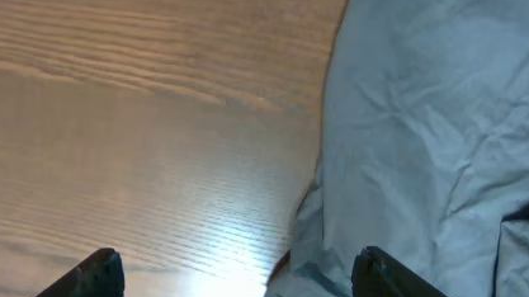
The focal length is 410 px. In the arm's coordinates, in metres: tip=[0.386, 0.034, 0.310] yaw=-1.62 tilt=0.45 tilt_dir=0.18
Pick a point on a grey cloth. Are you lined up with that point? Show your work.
Grey cloth: at (480, 173)
Where the gripper would land: (273, 152)
Offset right in the picture ≈ 0.198 m
Offset up in the picture ≈ -0.016 m
Picture right, in the arm's axes = (cos(yaw), sin(yaw)) = (cos(-1.62), sin(-1.62)) = (-0.049, -0.999)
Picture up, in the arm's axes = (-sin(yaw), cos(yaw)) = (0.999, -0.049)
Move = offset right × picture right + offset up × picture up = 0.198 × (-0.049, -0.999) + (-0.016) × (0.999, -0.049) = (-0.026, -0.197) m
Target = tip + move = (0.386, 0.034) + (-0.026, -0.197) = (0.360, -0.163) m
Distance to move = √((-0.026)² + (-0.197)²) = 0.199 m
Lined up (within 0.02 m)? 0.199 ≥ 0.02, so no
